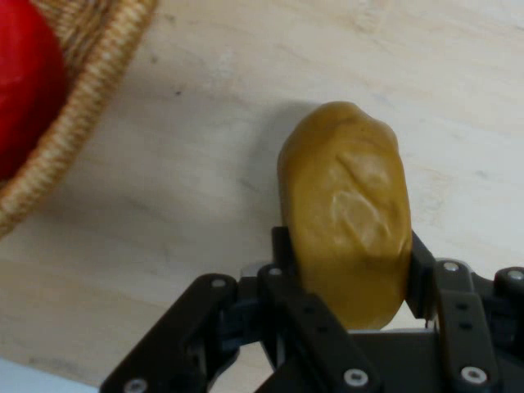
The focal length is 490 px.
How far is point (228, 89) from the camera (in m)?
0.215
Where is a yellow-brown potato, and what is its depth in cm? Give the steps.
Position in the image: (345, 201)
Edge pixels: (284, 223), (408, 209)
Apparent size = sqrt((408 - 284)^2 + (223 - 209)^2) = 125 px
Actual size: about 4.1 cm
Distance from the camera = focal length * actual size / apparent size = 490 * 4.1 / 125 = 16.1 cm
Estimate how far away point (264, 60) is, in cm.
21.6
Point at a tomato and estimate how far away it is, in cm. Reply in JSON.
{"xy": [33, 79], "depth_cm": 15.9}
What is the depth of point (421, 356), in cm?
11.0
